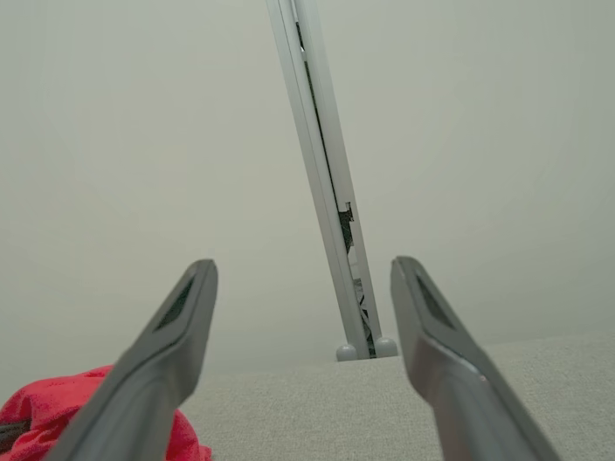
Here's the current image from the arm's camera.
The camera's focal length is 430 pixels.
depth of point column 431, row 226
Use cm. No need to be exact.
approximately 73 centimetres
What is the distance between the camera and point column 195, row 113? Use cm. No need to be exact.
approximately 73 centimetres
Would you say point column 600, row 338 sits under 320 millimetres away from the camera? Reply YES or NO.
NO
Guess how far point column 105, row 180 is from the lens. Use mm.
approximately 784 millimetres
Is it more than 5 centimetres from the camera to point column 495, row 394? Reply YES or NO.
YES
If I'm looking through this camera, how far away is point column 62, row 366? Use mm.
approximately 899 millimetres
